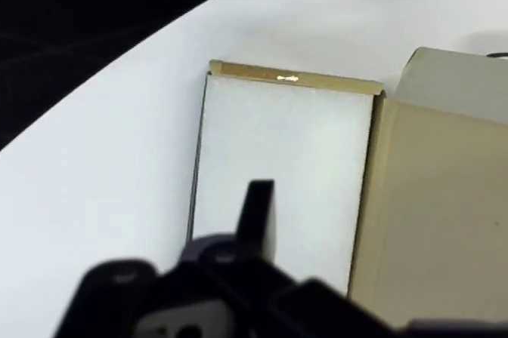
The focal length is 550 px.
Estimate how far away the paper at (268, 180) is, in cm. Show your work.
Real span ≈ 11.6 cm
Edges: (197, 171), (359, 193)
Span in pixels = sqrt((359 - 197)^2 + (193 - 171)^2) = 163 px
Depth = focal length * real span / span in pixels = 550 * 11.6 / 163 = 39.1 cm
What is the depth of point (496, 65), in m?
0.406
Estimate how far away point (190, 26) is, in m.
0.398
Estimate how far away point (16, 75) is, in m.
1.116
